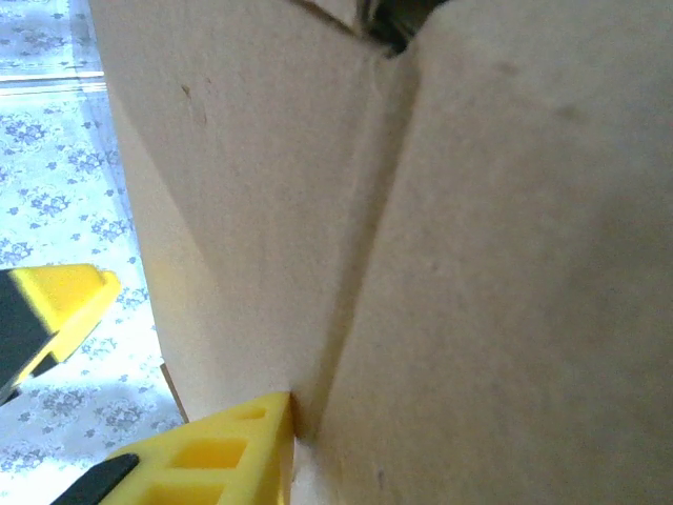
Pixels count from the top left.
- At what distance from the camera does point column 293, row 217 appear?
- Approximately 7.1 cm.
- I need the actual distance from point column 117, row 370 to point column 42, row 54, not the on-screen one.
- 48.2 cm
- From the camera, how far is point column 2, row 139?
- Depth: 60.7 cm.
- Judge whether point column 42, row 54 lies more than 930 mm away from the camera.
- no
